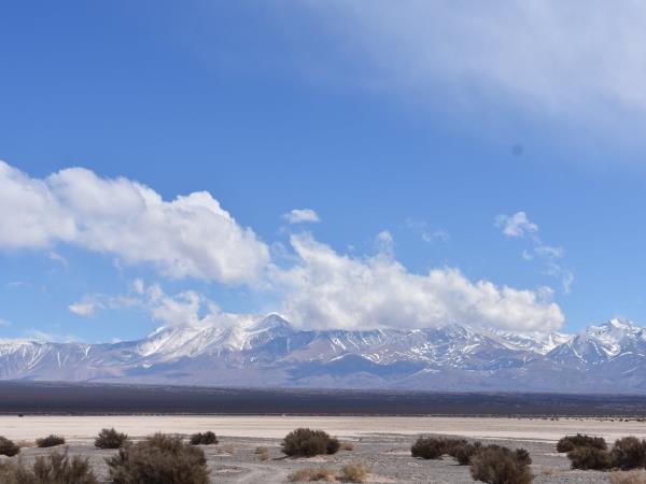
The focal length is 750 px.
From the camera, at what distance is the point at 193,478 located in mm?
18062

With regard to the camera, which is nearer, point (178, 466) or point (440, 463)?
point (178, 466)

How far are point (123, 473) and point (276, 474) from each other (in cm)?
727

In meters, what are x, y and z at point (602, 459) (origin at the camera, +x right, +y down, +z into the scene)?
(10.60, 8.27, 28.52)

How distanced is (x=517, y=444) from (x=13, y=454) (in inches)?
1186

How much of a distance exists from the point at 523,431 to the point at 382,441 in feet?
77.5

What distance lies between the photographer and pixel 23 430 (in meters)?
67.9

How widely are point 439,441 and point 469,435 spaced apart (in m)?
29.3

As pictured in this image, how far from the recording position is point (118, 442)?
125 feet

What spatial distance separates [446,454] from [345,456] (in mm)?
5149

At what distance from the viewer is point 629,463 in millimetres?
28766

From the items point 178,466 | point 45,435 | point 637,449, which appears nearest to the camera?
point 178,466

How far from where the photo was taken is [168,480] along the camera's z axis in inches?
702

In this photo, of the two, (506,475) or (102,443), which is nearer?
(506,475)

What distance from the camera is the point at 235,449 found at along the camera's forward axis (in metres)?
39.9

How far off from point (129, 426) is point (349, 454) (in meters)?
47.1

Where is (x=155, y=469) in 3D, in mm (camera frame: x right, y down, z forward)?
(-3991, 5428, 17922)

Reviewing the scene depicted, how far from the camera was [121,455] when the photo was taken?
70.7 feet

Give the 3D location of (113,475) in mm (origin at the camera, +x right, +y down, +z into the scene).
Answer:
(-5519, 6171, 19812)

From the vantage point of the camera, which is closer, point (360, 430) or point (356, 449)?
point (356, 449)

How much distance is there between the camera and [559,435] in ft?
204

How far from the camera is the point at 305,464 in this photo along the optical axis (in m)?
29.6

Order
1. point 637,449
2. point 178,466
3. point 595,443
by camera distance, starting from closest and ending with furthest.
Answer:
1. point 178,466
2. point 637,449
3. point 595,443
